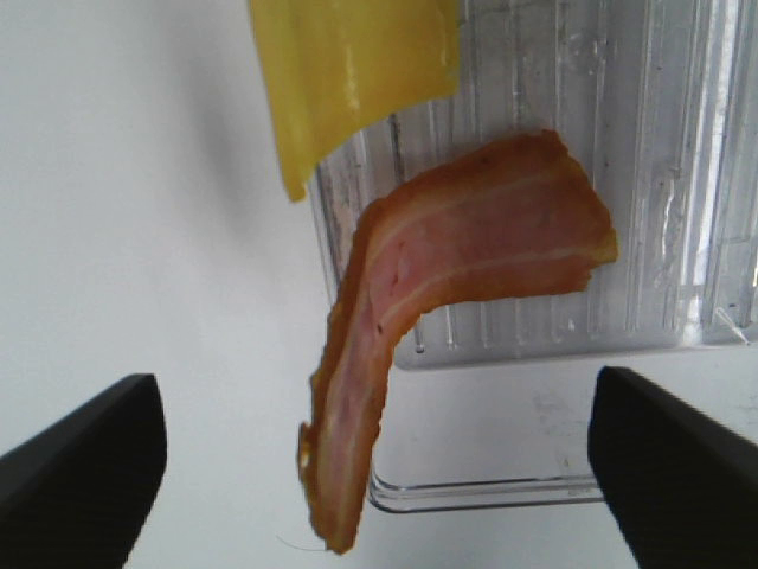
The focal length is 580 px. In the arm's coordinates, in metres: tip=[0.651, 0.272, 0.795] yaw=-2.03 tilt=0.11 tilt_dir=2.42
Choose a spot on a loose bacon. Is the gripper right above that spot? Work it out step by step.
Loose bacon: at (462, 254)
Spot straight below the gripper: (378, 350)
Error right in the image ≈ 0.024 m
Error up in the image ≈ 0.008 m
Image right, in the arm's axes = (cos(yaw), sin(yaw)) = (cos(-2.03), sin(-2.03)) = (-0.443, -0.896)
Image up, in the arm's axes = (-sin(yaw), cos(yaw)) = (0.896, -0.443)
Move = error right · image right + error up · image up = 0.024 · (-0.443, -0.896) + 0.008 · (0.896, -0.443) = (-0.003, -0.025) m
Goal = tip + move = (0.651, 0.272) + (-0.003, -0.025) = (0.648, 0.247) m
Length of the move = √((-0.003)² + (-0.025)²) = 0.025 m
Lined up (within 0.02 m)? 0.025 ≥ 0.02, so no
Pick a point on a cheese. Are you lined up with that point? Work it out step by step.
Cheese: at (345, 61)
Spot straight below the gripper: (378, 350)
Error right in the image ≈ -0.009 m
Error up in the image ≈ 0.065 m
Image right, in the arm's axes = (cos(yaw), sin(yaw)) = (cos(-2.03), sin(-2.03)) = (-0.443, -0.896)
Image up, in the arm's axes = (-sin(yaw), cos(yaw)) = (0.896, -0.443)
Move = error right · image right + error up · image up = -0.009 · (-0.443, -0.896) + 0.065 · (0.896, -0.443) = (0.062, -0.021) m
Goal = tip + move = (0.651, 0.272) + (0.062, -0.021) = (0.713, 0.251) m
Length of the move = √(0.062² + (-0.021)²) = 0.065 m
Lined up (within 0.02 m)? 0.065 ≥ 0.02, so no
